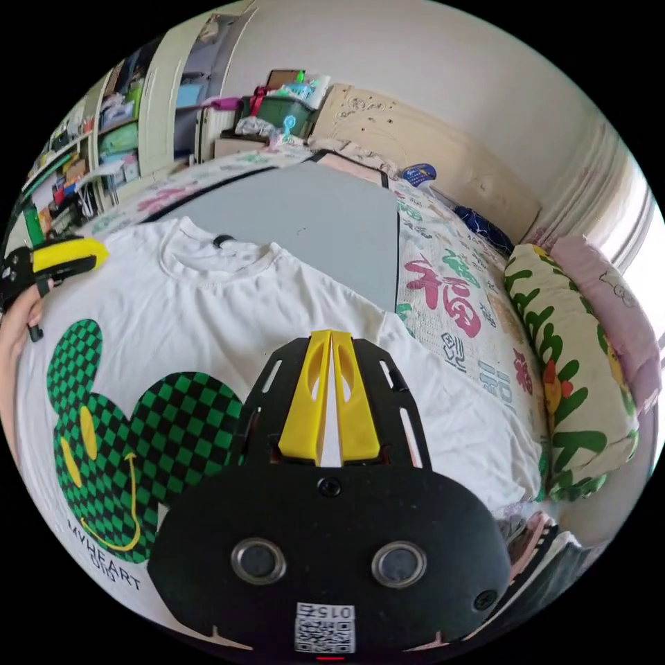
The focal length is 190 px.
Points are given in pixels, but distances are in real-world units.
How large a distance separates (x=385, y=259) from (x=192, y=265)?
1.468 feet

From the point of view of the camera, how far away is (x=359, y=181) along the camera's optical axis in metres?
0.93

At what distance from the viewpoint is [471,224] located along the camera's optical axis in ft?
4.47

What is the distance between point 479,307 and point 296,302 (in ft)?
2.09

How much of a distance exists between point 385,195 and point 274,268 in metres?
0.98

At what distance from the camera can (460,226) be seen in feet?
3.96

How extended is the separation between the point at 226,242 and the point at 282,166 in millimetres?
835

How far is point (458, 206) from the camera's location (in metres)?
1.50

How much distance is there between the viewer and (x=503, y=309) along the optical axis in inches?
26.74

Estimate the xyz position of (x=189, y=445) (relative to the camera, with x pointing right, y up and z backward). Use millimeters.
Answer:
(-159, -119, -163)

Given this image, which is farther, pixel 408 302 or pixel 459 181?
pixel 459 181

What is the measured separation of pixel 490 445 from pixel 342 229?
655 mm

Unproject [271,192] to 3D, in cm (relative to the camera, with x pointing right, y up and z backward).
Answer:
(-20.5, 49.5, -53.9)

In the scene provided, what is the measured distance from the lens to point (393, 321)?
0.36 meters

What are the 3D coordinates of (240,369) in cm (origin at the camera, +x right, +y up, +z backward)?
(-11.6, -4.0, -22.9)

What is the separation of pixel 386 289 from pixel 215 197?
583 millimetres

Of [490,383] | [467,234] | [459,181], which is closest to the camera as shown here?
[490,383]

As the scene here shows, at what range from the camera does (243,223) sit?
39.7cm

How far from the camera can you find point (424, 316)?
0.42 metres

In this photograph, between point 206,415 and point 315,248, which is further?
point 315,248

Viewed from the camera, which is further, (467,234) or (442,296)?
(467,234)

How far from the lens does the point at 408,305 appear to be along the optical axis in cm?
41.8

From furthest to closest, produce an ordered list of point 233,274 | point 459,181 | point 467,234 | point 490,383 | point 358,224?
point 459,181 → point 467,234 → point 358,224 → point 490,383 → point 233,274
